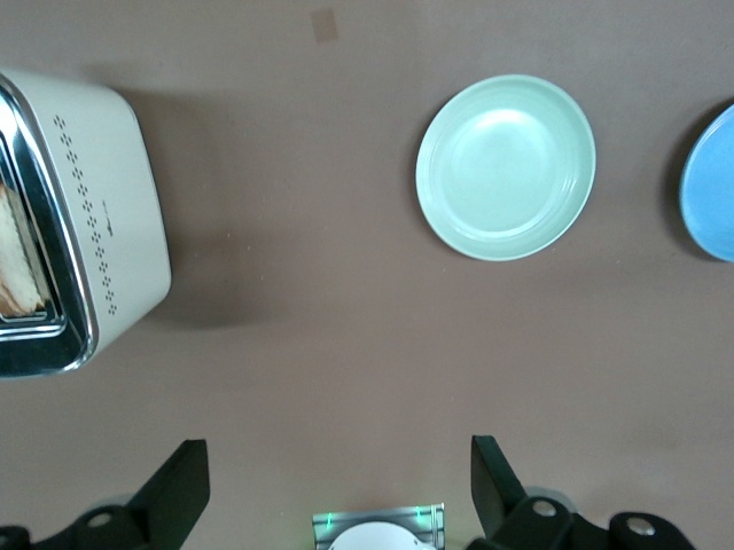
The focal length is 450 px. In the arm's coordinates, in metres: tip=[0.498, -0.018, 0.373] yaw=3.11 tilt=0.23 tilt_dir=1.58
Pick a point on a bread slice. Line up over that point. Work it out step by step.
Bread slice: pixel (21, 298)
Going straight down, the gripper lands at: (358, 232)
Error right in the picture ≈ -0.261 m
Error up in the picture ≈ -0.006 m
Picture right, in the arm's axes = (cos(yaw), sin(yaw)) = (cos(3.11), sin(3.11)) = (-1.000, 0.032)
Picture up, in the arm's axes = (-sin(yaw), cos(yaw)) = (-0.032, -1.000)
Move = error right × picture right + error up × picture up = -0.261 × (-1.000, 0.032) + (-0.006) × (-0.032, -1.000) = (0.261, -0.002) m
New position = tip + move = (0.498, -0.018) + (0.261, -0.002) = (0.759, -0.020) m
Length of the move = √(0.261² + (-0.002)²) = 0.261 m
Already lined up (within 0.02 m)? 0.261 ≥ 0.02, so no
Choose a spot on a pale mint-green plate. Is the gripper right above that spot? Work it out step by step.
Pale mint-green plate: pixel (506, 169)
Going straight down, the gripper lands at: (358, 232)
Error right in the picture ≈ 0.171 m
Error up in the picture ≈ 0.070 m
Picture right, in the arm's axes = (cos(yaw), sin(yaw)) = (cos(3.11), sin(3.11)) = (-1.000, 0.032)
Picture up, in the arm's axes = (-sin(yaw), cos(yaw)) = (-0.032, -1.000)
Move = error right × picture right + error up × picture up = 0.171 × (-1.000, 0.032) + 0.070 × (-0.032, -1.000) = (-0.173, -0.065) m
New position = tip + move = (0.498, -0.018) + (-0.173, -0.065) = (0.325, -0.083) m
Length of the move = √((-0.173)² + (-0.065)²) = 0.185 m
Lined up (within 0.02 m)? 0.185 ≥ 0.02, so no
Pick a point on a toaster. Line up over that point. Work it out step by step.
Toaster: pixel (85, 268)
Going straight down, the gripper lands at: (358, 232)
Error right in the picture ≈ -0.218 m
Error up in the picture ≈ 0.012 m, ignoring height (the point only appears below the landing spot because of the viewpoint)
Picture right, in the arm's axes = (cos(yaw), sin(yaw)) = (cos(3.11), sin(3.11)) = (-1.000, 0.032)
Picture up, in the arm's axes = (-sin(yaw), cos(yaw)) = (-0.032, -1.000)
Move = error right × picture right + error up × picture up = -0.218 × (-1.000, 0.032) + 0.012 × (-0.032, -1.000) = (0.218, -0.019) m
New position = tip + move = (0.498, -0.018) + (0.218, -0.019) = (0.716, -0.037) m
Length of the move = √(0.218² + (-0.019)²) = 0.219 m
Already lined up (within 0.02 m)? 0.219 ≥ 0.02, so no
